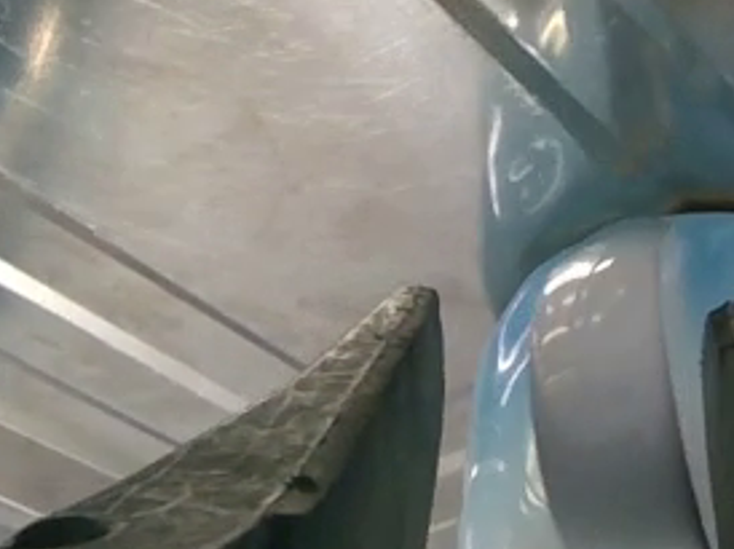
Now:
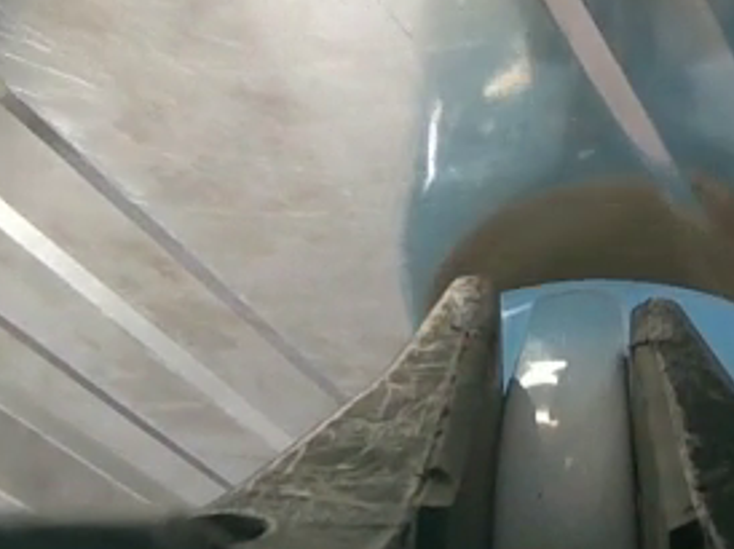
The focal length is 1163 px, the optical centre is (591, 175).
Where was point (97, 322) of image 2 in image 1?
[50, 320]
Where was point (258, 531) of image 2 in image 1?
on the gripper
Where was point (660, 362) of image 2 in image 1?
on the gripper
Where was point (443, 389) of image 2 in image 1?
on the gripper
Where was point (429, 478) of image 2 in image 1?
on the gripper
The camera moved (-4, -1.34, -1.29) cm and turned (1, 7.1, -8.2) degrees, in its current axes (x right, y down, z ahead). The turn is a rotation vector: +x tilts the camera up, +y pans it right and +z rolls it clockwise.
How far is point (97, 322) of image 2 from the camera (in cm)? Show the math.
Match in image 1: (50, 320)
Lens distortion: small
Corrected for the turn = (50, 320) rotated by (-1, -7.1, 8.2) degrees = (-156, 256)
Shift in x = -156 - 97 = -253 px
Pixels from centre = -156 - 591 = -747 px
Depth = (focal length · move right - pixels from centre · move ahead) / shift = (1163 · (-4) - (-747) · (-1.29)) / (-253) = (-4652 - 963.63) / (-253) = -5615.63 / (-253) = 22.2 cm
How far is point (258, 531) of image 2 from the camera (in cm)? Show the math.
Match in image 1: it moves with the camera, so can't triangulate
Estimated depth ≈ 7.1 cm
